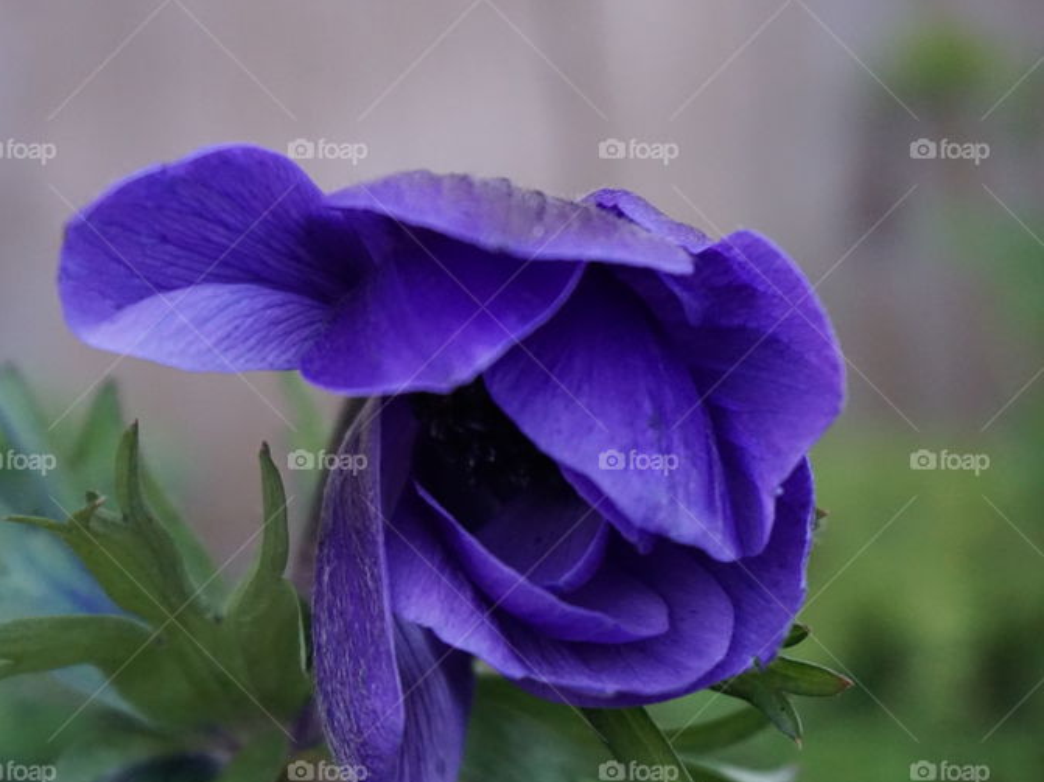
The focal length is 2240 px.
(1) If I'm looking through this camera, how far away is the curled petal @ x=512, y=219?
Solution: 14.9cm
(2) Edge to edge, how wide is the blue-violet bloom?
Solution: 5.6cm
